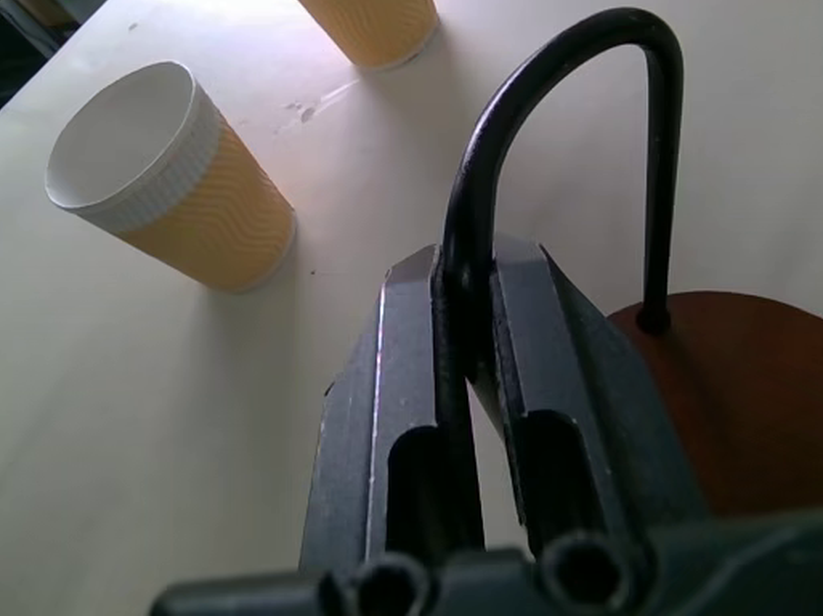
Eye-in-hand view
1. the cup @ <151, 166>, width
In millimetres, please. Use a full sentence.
Side to side, the width of the cup @ <151, 166> is about 60 mm.
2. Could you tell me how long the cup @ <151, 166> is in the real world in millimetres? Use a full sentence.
Along its longest axis, the cup @ <151, 166> measures 99 mm.
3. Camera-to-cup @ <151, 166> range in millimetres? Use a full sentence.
Seen from the camera, the cup @ <151, 166> lies at a depth of 222 mm.
